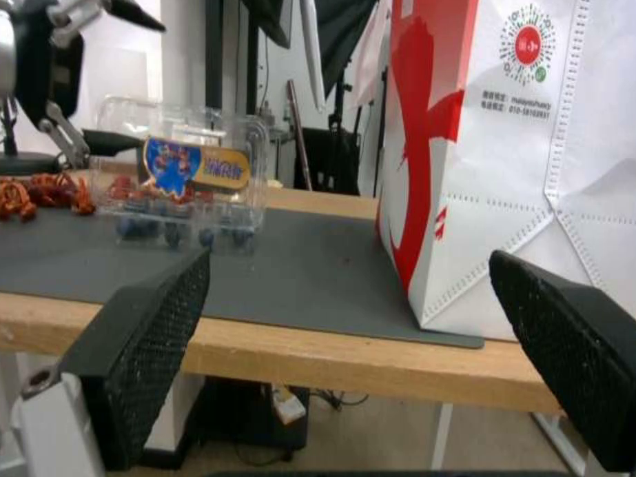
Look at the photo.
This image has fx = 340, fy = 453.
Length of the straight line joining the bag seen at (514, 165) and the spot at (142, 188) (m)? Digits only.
0.407
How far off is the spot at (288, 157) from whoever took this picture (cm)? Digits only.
254.1
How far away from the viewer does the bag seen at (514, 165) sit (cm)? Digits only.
26.1
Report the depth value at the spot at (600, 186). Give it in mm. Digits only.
258
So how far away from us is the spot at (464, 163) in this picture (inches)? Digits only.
10.4
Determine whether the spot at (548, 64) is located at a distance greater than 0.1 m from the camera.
yes
